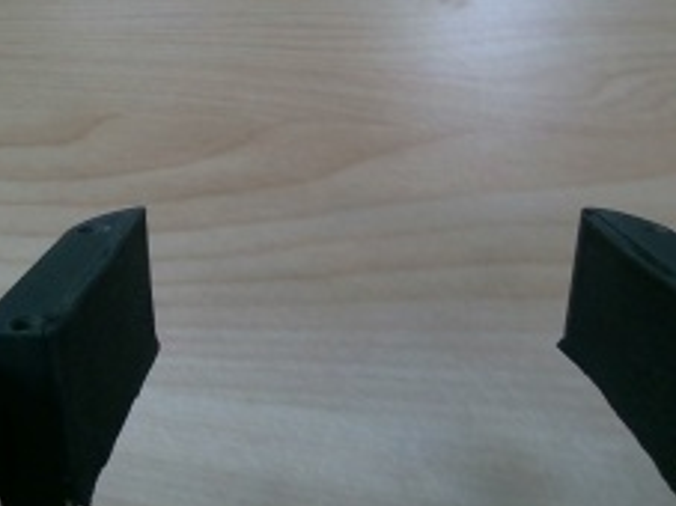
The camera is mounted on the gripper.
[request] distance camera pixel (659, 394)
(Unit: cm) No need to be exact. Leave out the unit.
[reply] 8
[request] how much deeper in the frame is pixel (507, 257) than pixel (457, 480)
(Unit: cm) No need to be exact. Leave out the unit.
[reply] 3
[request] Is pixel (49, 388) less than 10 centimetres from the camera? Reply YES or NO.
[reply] YES
